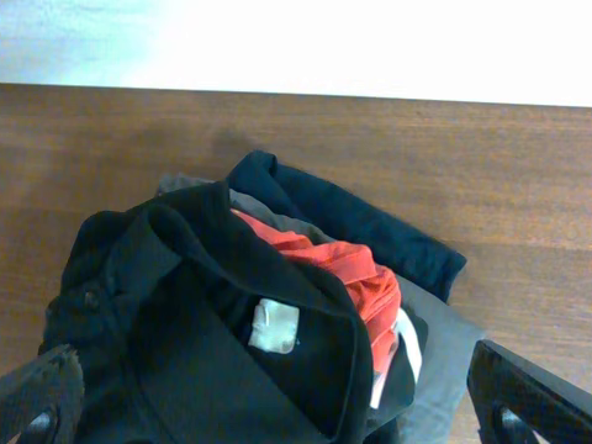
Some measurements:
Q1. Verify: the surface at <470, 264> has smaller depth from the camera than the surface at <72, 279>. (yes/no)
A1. No

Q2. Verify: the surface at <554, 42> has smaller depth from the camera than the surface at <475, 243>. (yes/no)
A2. Yes

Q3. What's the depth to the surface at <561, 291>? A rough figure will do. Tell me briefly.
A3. Somewhere near 38 cm.

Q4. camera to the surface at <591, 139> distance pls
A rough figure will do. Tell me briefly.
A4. Somewhere near 41 cm.

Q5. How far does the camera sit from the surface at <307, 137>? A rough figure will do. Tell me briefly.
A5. Approximately 42 cm.

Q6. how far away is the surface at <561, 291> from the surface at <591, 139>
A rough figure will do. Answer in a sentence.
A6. That's roughly 16 cm.

